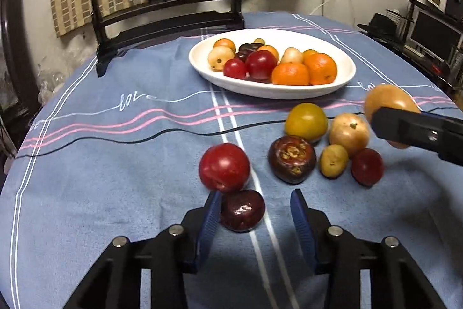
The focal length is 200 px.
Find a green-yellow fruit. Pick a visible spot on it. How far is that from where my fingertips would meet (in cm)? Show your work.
Where the fingertips would meet: at (254, 194), depth ≈ 13.1 cm
Green-yellow fruit: at (307, 119), depth ≈ 17.1 cm
Forward = object depth - fingertip depth = 17.1 - 13.1 = 4.0 cm
Right of the fingertips ≈ 4.7 cm
Down from the fingertips ≈ -5.5 cm
Total distance = √(forward² + right² + down²) = √(4.0² + 4.7² + (-5.5)²) = 8.3 cm
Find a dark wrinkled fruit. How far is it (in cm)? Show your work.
Location: (291, 155)
Edge pixels: (270, 148), (313, 169)
Apparent size = √((313 - 270)² + (169 - 148)²) = 48 px
Physical size ≈ 4.0 cm
Depth = focal length × physical size / apparent size = 200 × 4.0 / 48 = 16.7 cm
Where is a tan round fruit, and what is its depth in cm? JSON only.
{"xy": [333, 161], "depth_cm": 15.1}
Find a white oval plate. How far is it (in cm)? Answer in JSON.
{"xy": [280, 39], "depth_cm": 35.1}
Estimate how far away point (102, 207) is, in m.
0.125
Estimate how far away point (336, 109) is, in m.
0.226
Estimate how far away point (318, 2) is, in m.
0.948
